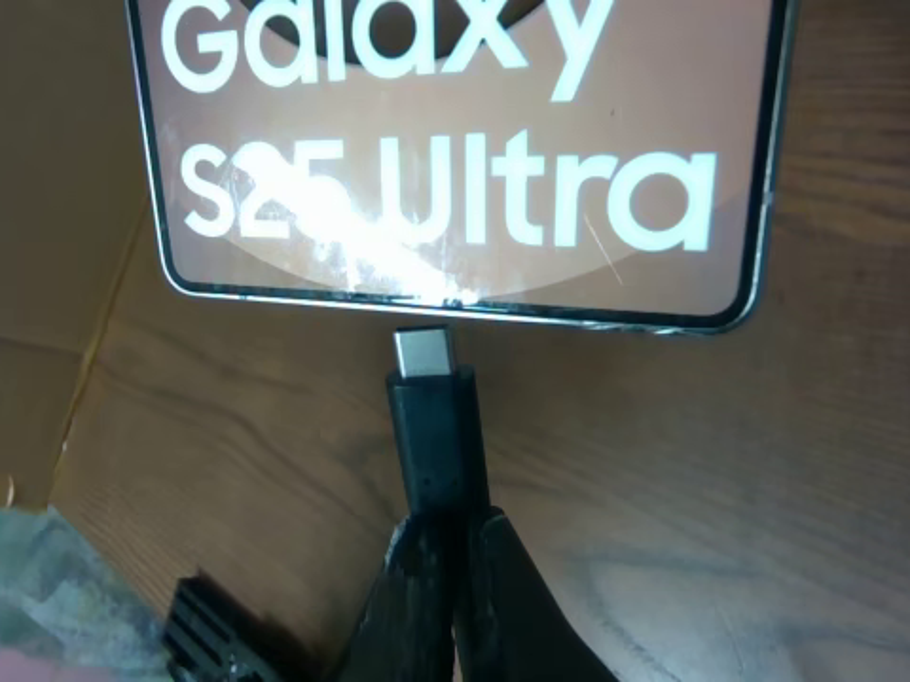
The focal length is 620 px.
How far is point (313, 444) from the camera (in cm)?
52.7
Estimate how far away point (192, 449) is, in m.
0.632
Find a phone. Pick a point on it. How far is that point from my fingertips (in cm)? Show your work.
Where the fingertips would meet: pixel (434, 564), depth ≈ 9.5 cm
Phone: pixel (444, 158), depth ≈ 7.1 cm
Forward = object depth - fingertip depth = 7.1 - 9.5 = -2.4 cm
Right of the fingertips ≈ 0.1 cm
Down from the fingertips ≈ -5.6 cm
Distance = √(forward² + right² + down²) = √((-2.4)² + 0.1² + (-5.6)²) = 6.1 cm
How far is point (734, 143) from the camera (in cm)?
6.2
